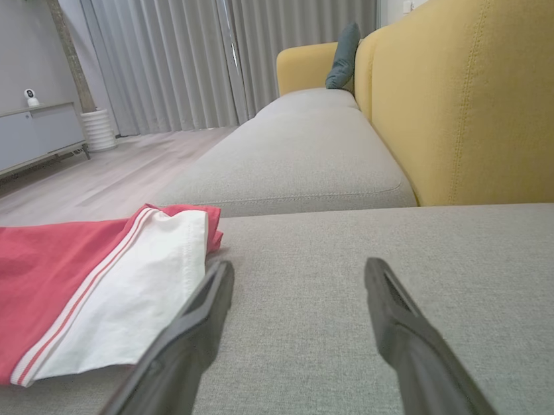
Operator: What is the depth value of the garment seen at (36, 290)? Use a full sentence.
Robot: The garment seen at (36, 290) is at a depth of 26.7 centimetres.
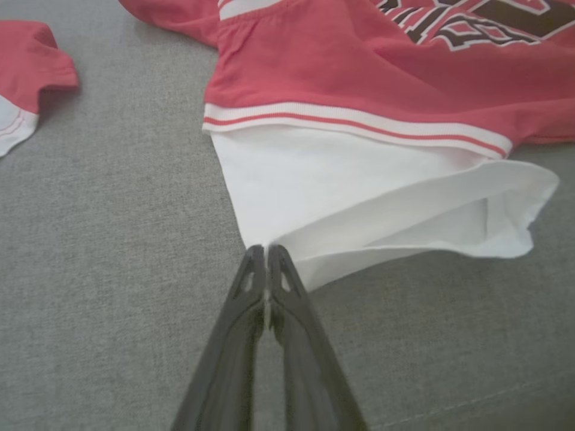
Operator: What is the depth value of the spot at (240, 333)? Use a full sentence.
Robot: The spot at (240, 333) is at a depth of 6.8 centimetres.
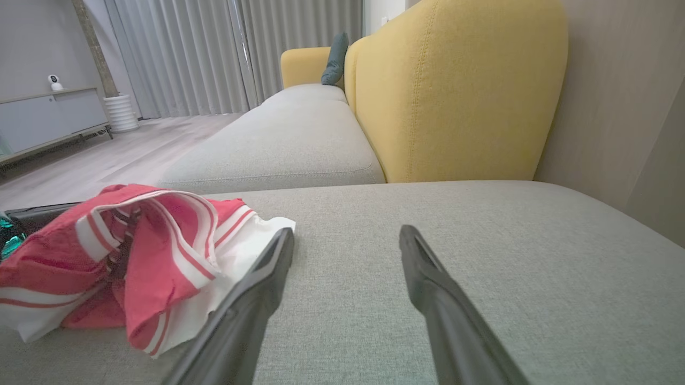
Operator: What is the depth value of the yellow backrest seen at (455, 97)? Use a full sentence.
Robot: The yellow backrest seen at (455, 97) is at a depth of 47.4 centimetres.
